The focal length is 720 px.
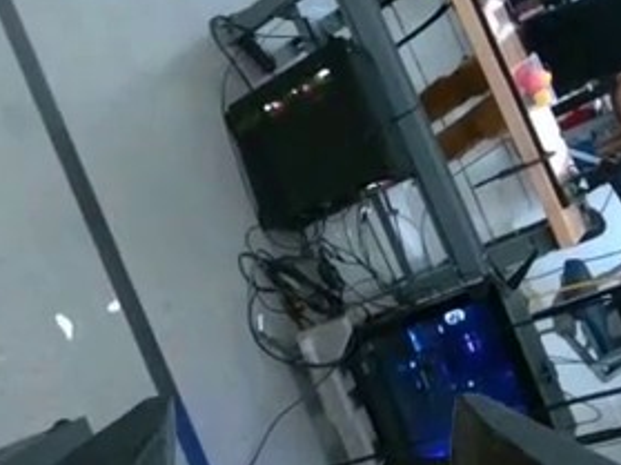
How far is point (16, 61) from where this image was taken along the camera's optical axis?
1731mm

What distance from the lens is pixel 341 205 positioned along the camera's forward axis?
2382 millimetres

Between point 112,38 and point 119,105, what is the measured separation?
246 millimetres

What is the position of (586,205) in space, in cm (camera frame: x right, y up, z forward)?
(89.9, 8.1, 247.5)

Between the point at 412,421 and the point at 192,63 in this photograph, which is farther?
the point at 192,63

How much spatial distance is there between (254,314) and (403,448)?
1.991 feet

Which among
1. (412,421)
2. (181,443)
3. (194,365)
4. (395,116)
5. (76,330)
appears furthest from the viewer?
(395,116)

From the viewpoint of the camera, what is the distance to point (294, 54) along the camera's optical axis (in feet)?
9.611

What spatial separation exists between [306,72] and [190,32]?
45.8 centimetres

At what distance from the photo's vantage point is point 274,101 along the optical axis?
7.949 ft

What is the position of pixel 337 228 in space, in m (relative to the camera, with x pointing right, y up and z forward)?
(0.088, 0.011, 2.611)

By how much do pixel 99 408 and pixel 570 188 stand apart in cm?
159.7

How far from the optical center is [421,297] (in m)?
2.291

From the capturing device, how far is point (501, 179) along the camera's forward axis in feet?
8.479

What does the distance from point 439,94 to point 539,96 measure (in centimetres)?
35.9

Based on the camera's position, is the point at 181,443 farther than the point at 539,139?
No

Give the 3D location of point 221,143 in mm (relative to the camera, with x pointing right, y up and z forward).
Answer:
(-299, 289, 2394)

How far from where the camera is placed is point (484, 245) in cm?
245.1

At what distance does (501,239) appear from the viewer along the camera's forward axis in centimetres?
249.5

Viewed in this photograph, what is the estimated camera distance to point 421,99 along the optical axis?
255.6 cm

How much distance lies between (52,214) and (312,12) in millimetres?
1556

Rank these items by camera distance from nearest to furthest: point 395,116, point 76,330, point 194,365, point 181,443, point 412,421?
point 76,330, point 181,443, point 194,365, point 412,421, point 395,116
